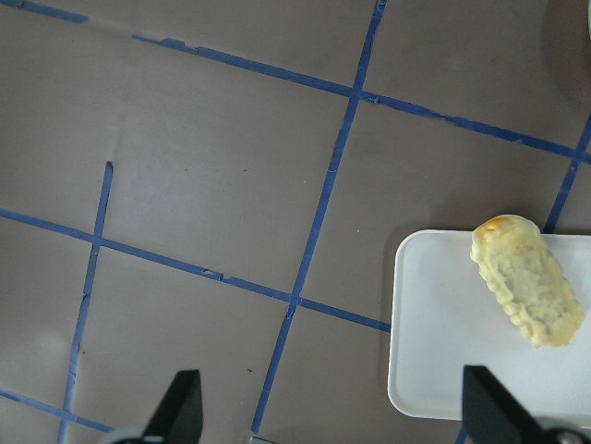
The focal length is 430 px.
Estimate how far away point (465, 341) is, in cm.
48.1
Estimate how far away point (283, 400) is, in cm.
51.9
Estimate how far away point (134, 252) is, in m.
0.505
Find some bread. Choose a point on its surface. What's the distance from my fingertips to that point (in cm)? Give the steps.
Where the fingertips would meet: at (328, 376), depth ~ 16.0 cm
Bread: at (520, 270), depth ~ 41.4 cm
Ahead = object depth - fingertip depth = 41.4 - 16.0 = 25.4 cm
Right of the fingertips ~ 20.3 cm
Down from the fingertips ~ -1.1 cm
Total distance = sqrt(ahead**2 + right**2 + down**2) = sqrt(25.4**2 + 20.3**2 + (-1.1)**2) = 32.5 cm
